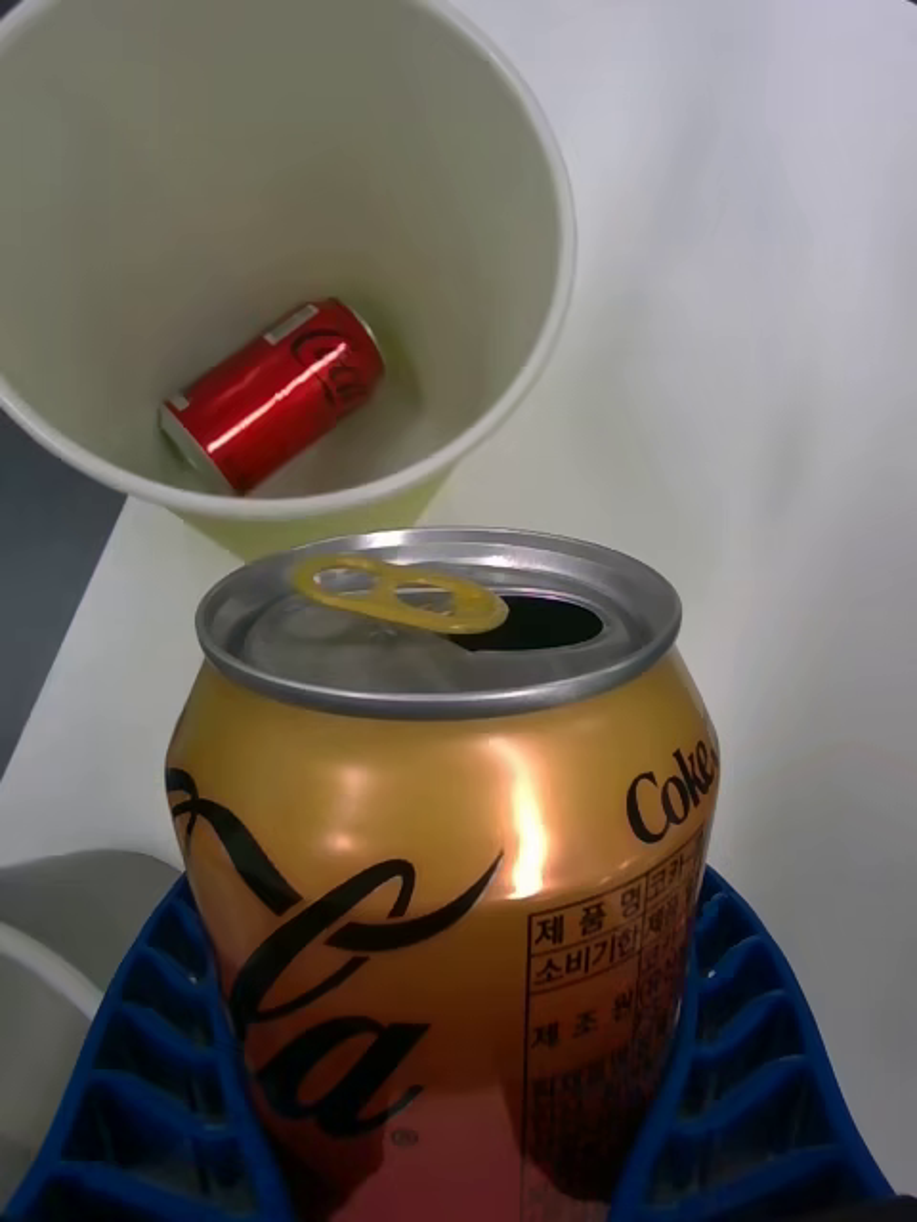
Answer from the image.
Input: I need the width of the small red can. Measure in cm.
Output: 6.3 centimetres
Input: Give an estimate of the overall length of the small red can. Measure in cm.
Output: 12.5 centimetres
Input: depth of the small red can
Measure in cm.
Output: 40.4 centimetres
